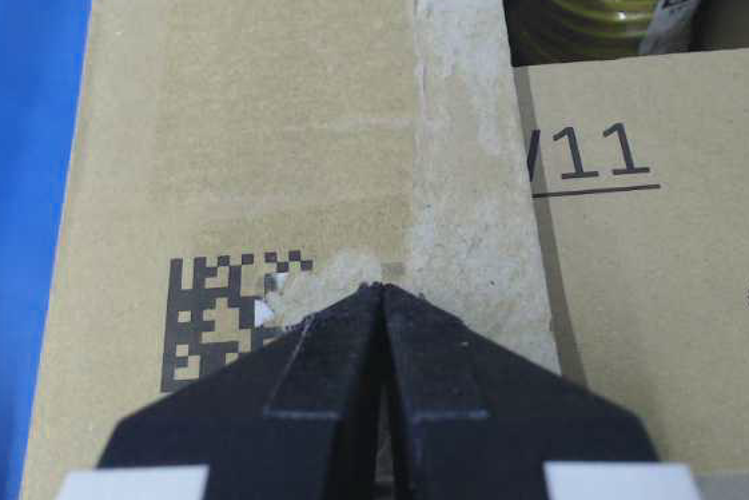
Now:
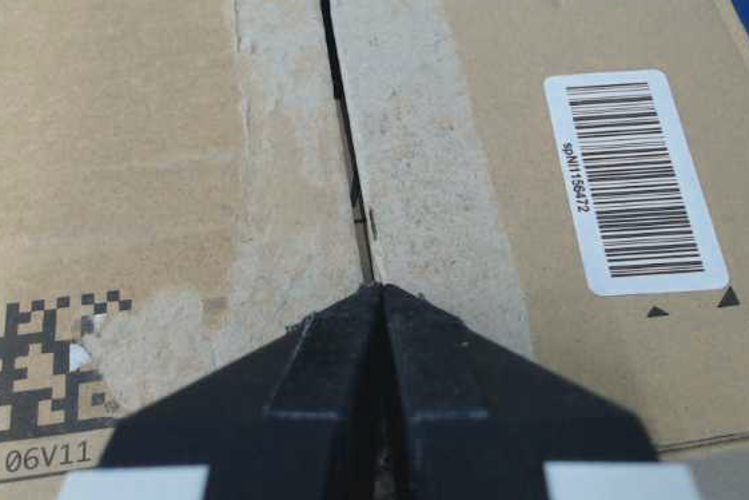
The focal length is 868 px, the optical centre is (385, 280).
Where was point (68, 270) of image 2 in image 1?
[252, 228]
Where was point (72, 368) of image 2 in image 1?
[257, 323]
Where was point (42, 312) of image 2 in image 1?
[227, 267]
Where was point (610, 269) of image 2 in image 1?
moved
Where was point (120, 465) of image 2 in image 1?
on the gripper
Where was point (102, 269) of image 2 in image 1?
[284, 229]
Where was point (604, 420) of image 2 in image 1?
on the gripper
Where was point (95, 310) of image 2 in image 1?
[278, 269]
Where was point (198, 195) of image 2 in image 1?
[375, 160]
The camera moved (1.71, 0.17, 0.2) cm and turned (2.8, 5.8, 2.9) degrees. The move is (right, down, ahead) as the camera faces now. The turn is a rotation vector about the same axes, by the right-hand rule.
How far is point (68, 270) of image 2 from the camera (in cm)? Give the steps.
In image 1: (252, 228)
Lens distortion: small
With the camera's turn undone = (252, 228) rotated by (-2.8, -5.8, -2.9) degrees = (159, 279)
Shift in x = 159 - 68 = 91 px
Pixels from centre = 159 - 385 = -226 px
Depth = (focal length * move right - pixels from centre * move ahead) / shift = (868 * 1.71 - (-226) * 0.2) / 91 = (1484.28 - (-45.2)) / 91 = 1529.48 / 91 = 16.8 cm
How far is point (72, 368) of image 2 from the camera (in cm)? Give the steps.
In image 1: (257, 323)
Lens distortion: small
With the camera's turn undone = (257, 323) rotated by (-2.8, -5.8, -2.9) degrees = (168, 376)
Shift in x = 168 - 72 = 96 px
Pixels from centre = 168 - 385 = -217 px
Depth = (focal length * move right - pixels from centre * move ahead) / shift = (868 * 1.71 - (-217) * 0.2) / 96 = (1484.28 - (-43.4)) / 96 = 1527.68 / 96 = 15.9 cm
